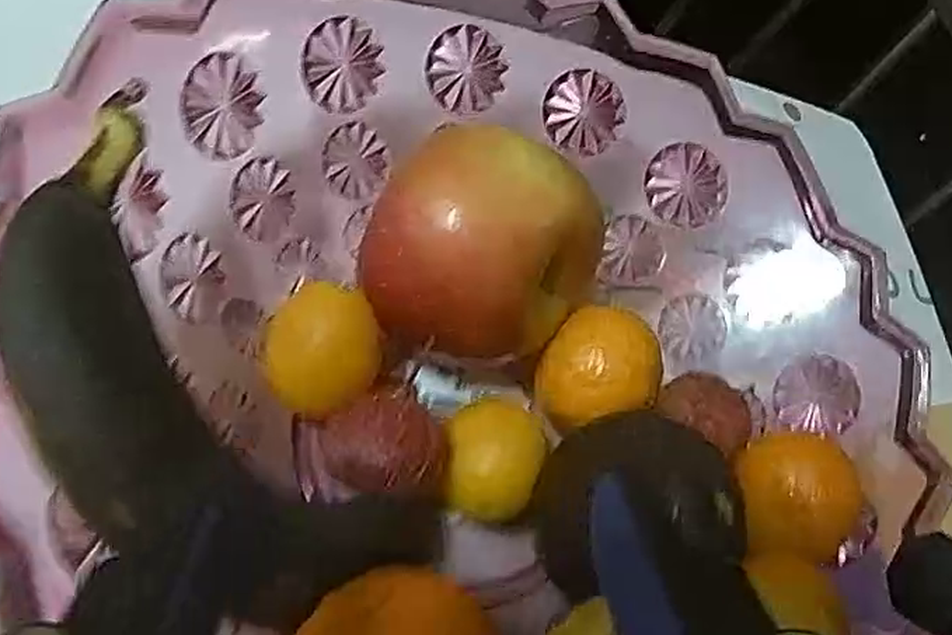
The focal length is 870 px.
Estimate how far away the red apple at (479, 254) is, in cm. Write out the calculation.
Physical span ≈ 6.1 cm
Opposite edges: (457, 355), (507, 129)
Apparent span = sqrt((507 - 457)^2 + (355 - 129)^2) = 231 px
Distance from the camera = focal length * physical span / apparent span = 870 * 6.1 / 231 = 23.0 cm
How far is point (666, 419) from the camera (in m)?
0.20
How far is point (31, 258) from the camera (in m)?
0.15
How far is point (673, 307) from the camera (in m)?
0.28
